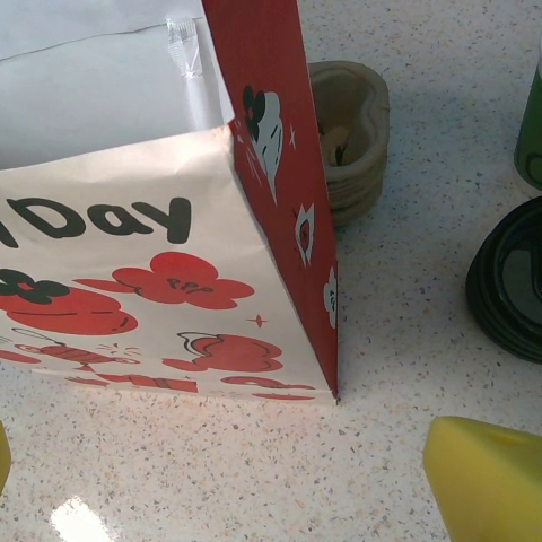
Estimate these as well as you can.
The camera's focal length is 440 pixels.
1. Distance from the jaw tips to the takeout coffee at (523, 277) along the approach axis, in centimetres?
15.9 cm from the fingertips.
2. Distance of the bag at (72, 226) from the lens, in centimetres?
Estimated at 10.2 cm.
3. gripper to the bag at (72, 226): go left or go right?
Left, judging by the image.
4. Is the takeout coffee at (523, 277) located on the left relative to the gripper in this image? Write 1 for yes and 0 for no.
0
